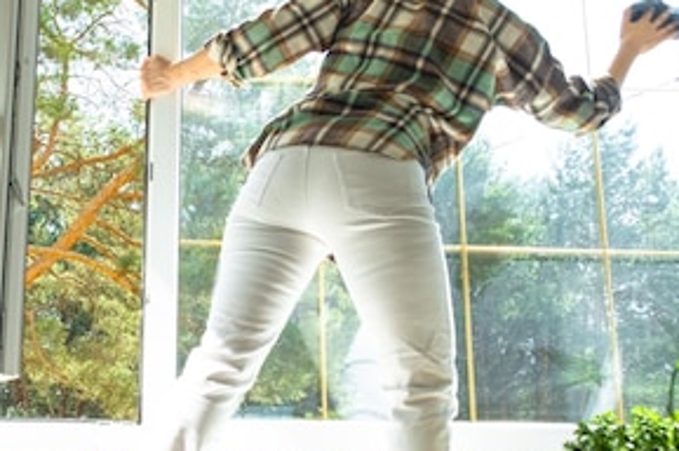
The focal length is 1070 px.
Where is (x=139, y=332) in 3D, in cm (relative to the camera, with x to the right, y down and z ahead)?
(-40, 21, 210)

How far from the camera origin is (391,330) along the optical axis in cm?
180

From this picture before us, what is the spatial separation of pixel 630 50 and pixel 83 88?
1.11m

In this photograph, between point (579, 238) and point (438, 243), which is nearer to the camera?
point (438, 243)

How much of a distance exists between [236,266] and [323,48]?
1.41 feet

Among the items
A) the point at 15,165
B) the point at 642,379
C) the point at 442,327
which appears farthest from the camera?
the point at 642,379

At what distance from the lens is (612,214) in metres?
2.36

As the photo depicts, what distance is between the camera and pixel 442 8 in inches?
77.3

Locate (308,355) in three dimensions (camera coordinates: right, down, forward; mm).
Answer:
(-62, 264, 2154)

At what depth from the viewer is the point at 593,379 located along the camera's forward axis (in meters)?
2.25

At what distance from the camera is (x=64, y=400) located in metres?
2.03

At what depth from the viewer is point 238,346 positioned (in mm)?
1797

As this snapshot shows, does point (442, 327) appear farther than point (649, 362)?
No

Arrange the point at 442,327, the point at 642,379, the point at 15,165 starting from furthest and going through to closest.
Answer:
the point at 642,379 > the point at 442,327 > the point at 15,165

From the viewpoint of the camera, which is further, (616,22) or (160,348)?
(616,22)

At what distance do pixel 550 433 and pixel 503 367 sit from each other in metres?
0.16

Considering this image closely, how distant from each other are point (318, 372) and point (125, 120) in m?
0.66

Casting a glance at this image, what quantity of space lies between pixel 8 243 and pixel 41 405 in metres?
0.67

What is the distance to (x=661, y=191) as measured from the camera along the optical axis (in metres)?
2.41

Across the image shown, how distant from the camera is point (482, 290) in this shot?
226 centimetres

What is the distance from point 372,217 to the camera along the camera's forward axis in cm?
182

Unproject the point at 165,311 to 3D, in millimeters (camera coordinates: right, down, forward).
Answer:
(-348, 171, 2113)

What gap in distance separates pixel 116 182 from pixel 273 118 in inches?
14.4
